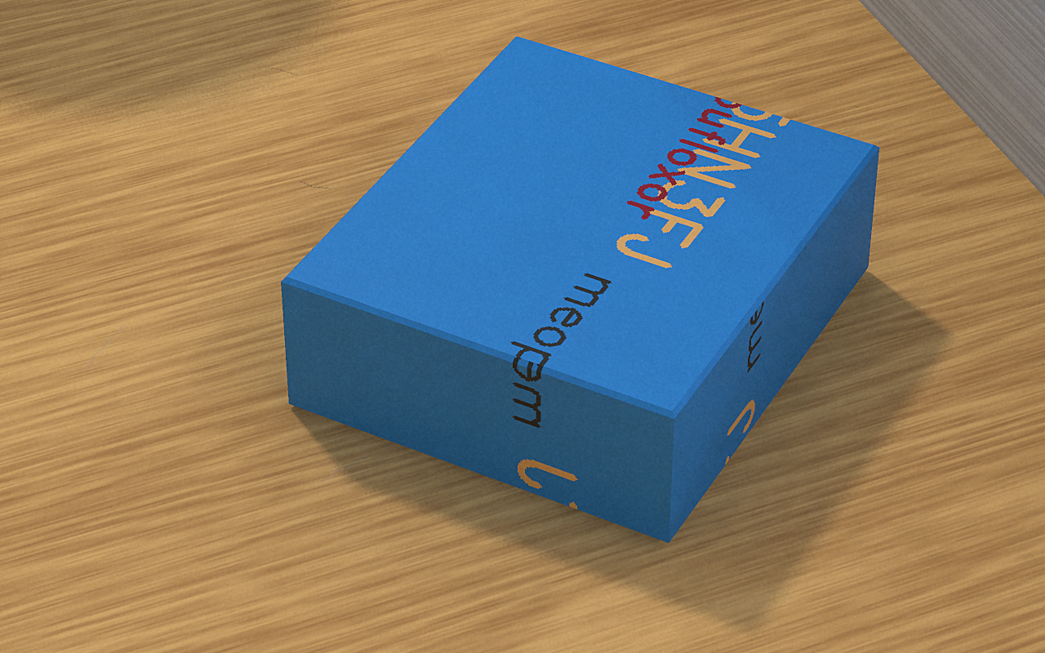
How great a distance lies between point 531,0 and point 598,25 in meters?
0.017

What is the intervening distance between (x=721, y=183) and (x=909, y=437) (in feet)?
0.181

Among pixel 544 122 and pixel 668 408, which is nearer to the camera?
pixel 668 408

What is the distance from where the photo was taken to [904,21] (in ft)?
1.991

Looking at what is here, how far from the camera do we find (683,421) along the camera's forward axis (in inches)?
19.09

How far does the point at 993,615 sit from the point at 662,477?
58 mm

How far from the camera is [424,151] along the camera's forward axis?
21.03 inches

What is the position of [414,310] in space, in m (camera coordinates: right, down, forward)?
(-0.018, -0.003, 0.500)

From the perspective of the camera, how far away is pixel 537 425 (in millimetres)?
497

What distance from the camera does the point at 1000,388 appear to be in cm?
52.9

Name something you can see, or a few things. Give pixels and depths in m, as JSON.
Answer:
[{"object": "box", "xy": [582, 283], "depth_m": 0.505}]

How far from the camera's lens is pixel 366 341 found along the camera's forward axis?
0.505 m

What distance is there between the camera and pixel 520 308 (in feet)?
1.641

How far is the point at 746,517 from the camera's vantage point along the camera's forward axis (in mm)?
503

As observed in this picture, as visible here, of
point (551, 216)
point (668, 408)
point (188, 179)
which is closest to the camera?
point (668, 408)

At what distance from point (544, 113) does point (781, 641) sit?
114mm

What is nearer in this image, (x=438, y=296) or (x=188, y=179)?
(x=438, y=296)

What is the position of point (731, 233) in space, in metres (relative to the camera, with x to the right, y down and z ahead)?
(0.036, -0.016, 0.516)
